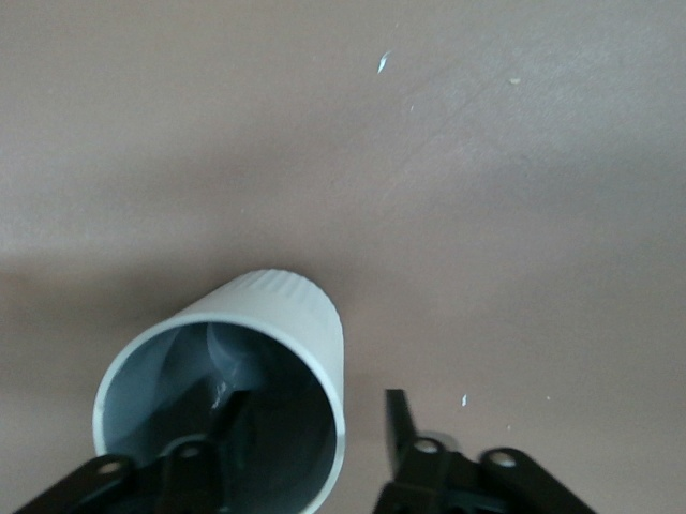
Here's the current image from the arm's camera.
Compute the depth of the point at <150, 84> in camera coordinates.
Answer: 208 mm
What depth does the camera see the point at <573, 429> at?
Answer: 230 mm
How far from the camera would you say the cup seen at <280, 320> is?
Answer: 145 mm
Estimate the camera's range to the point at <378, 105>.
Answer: 208 mm
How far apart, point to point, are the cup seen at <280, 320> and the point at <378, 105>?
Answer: 123 mm
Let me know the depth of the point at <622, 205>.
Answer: 211 mm
